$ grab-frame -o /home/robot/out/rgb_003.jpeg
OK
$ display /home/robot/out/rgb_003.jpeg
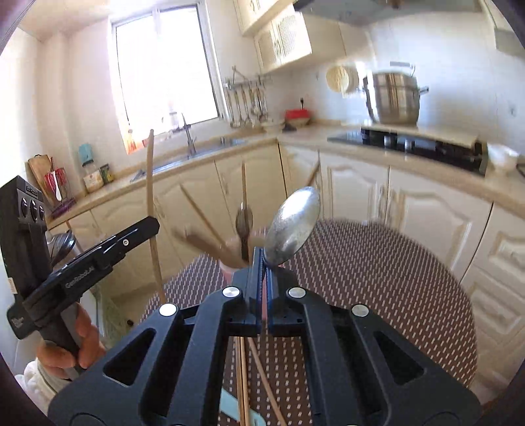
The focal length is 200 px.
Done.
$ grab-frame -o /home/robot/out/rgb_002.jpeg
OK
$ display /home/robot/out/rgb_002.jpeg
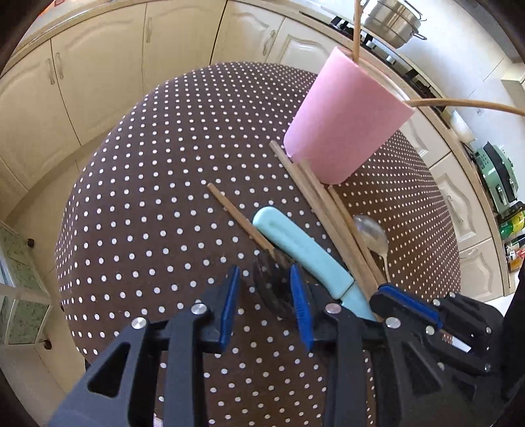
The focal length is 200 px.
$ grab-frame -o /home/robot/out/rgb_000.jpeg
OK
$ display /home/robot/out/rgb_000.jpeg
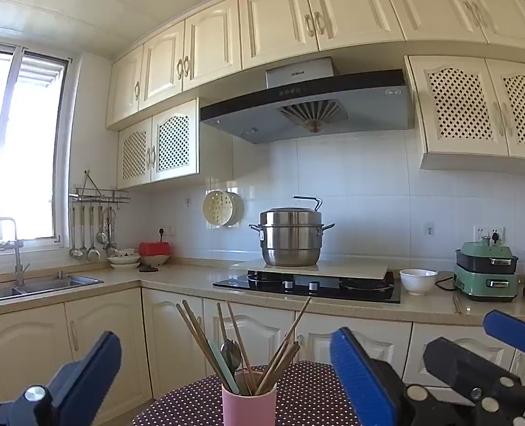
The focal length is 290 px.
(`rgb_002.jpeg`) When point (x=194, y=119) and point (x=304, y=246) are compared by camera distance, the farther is point (x=194, y=119).
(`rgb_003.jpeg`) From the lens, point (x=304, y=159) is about 109.8 centimeters away.
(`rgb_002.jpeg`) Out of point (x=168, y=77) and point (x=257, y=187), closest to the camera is point (x=257, y=187).
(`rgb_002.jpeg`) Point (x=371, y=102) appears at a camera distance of 10.3 centimeters.
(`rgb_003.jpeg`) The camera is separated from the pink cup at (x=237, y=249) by 28.5 centimeters.
